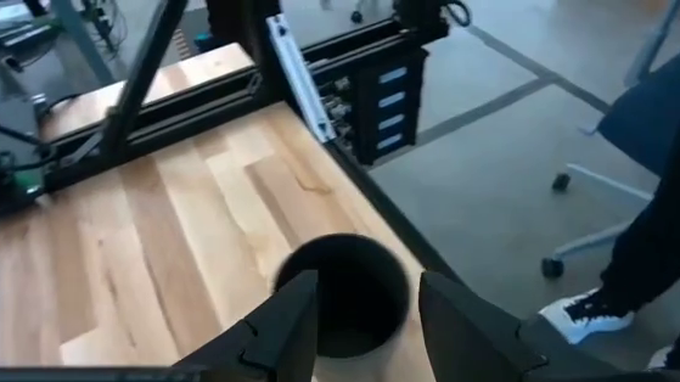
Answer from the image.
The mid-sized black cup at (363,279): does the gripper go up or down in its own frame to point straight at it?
down

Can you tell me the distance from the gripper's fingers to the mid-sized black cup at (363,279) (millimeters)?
150

